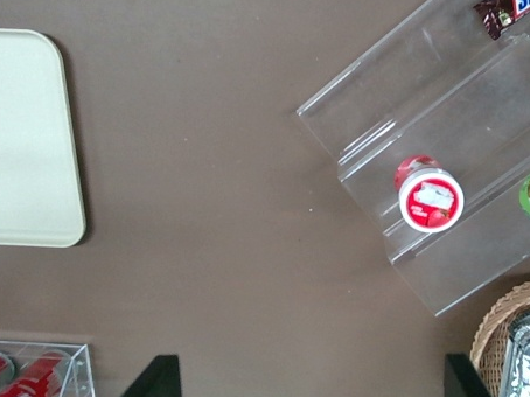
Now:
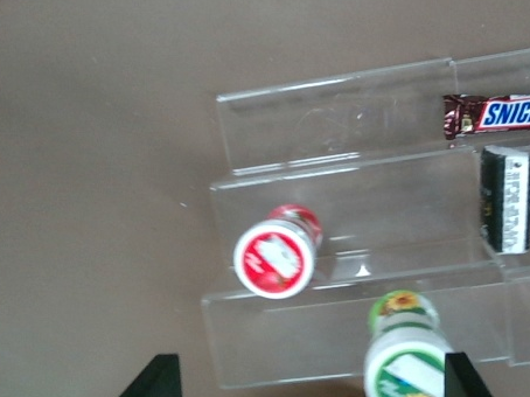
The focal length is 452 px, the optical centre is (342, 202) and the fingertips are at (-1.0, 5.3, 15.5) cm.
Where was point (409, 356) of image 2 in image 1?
out of view
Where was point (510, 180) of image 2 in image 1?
out of view
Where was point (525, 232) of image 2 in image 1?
out of view
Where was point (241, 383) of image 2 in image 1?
[448, 304]
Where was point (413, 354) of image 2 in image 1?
out of view
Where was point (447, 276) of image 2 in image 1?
out of view
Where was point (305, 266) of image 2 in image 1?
[457, 192]
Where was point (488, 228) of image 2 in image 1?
out of view
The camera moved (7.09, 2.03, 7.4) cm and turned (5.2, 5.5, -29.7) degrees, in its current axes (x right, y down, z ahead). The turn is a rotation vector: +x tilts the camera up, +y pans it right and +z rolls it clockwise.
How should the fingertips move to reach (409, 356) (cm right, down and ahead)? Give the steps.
In image 1: out of view, so can't triangulate
Depth: about 25.6 cm
Right of the camera = (x - centre x) * depth / focal length = (409 - 342) * 25.6 / 452 = 3.8 cm
Down from the camera = (y - centre y) * depth / focal length = (356 - 202) * 25.6 / 452 = 8.7 cm
Offset = (right, down, depth) - fingertips = (3.8, 8.7, 25.6) - (-1.0, 5.3, 15.5) = (4.8, 3.4, 10.1) cm
If I closed now, would that point be between the fingertips? no
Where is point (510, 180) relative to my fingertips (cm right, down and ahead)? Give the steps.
In image 1: out of view, so can't triangulate
Depth: about 32.3 cm
Right of the camera = (x - centre x) * depth / focal length = (510 - 342) * 32.3 / 452 = 12.0 cm
Down from the camera = (y - centre y) * depth / focal length = (180 - 202) * 32.3 / 452 = -1.6 cm
Offset = (right, down, depth) - fingertips = (12.0, -1.6, 32.3) - (-1.0, 5.3, 15.5) = (13.0, -6.9, 16.8) cm
If I closed now, would that point be between the fingertips? no
